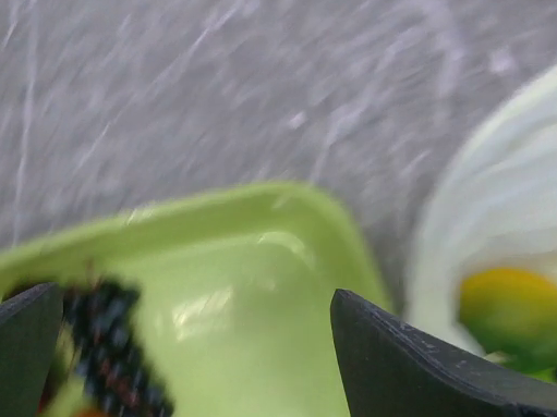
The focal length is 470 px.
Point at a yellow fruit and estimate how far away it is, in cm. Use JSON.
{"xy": [519, 315], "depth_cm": 29.6}
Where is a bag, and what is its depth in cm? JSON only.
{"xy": [554, 192], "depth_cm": 23.0}
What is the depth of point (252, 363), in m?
0.407
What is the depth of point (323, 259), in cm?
39.5
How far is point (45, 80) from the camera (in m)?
0.459
